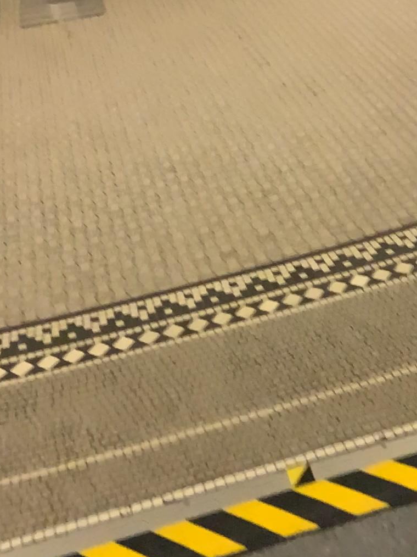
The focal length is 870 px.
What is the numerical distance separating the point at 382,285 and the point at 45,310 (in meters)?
0.89

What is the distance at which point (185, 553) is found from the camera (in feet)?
5.49

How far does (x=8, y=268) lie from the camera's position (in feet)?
8.30

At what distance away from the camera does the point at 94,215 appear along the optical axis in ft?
8.83

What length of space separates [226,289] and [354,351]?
1.36ft

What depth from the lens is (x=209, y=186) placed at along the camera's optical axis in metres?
2.74

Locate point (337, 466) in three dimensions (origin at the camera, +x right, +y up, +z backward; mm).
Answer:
(262, -379, -1791)

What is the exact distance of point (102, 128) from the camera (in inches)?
125

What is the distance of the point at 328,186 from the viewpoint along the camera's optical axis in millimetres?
2644

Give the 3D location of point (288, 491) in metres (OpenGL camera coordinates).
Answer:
(0.16, -0.42, -1.76)

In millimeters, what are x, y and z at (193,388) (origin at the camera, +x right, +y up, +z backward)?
(-34, -250, -2033)

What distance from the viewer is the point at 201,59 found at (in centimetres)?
359

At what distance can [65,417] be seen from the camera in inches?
79.3

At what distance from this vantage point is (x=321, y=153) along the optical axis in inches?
111
